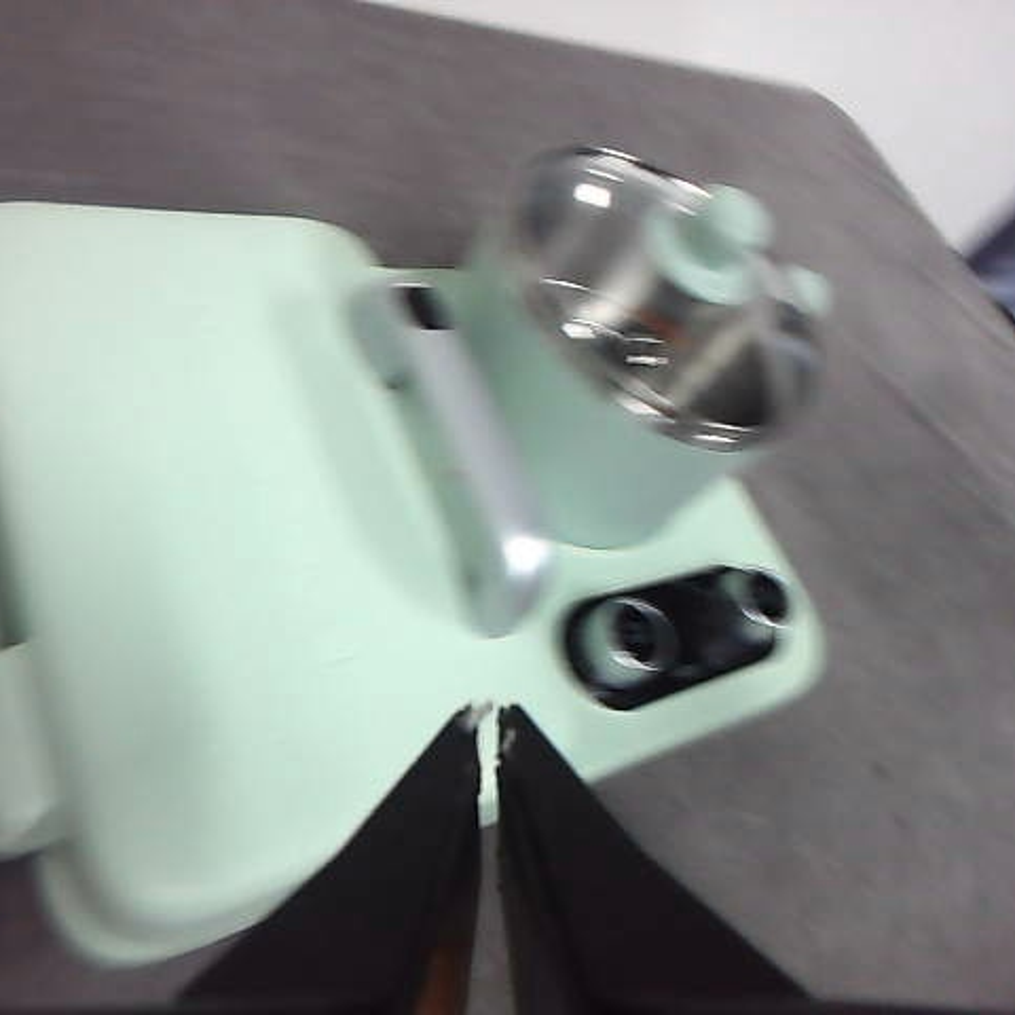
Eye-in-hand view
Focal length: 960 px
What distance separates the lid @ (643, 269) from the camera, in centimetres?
38.8 centimetres

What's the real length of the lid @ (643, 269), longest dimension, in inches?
5.9 inches

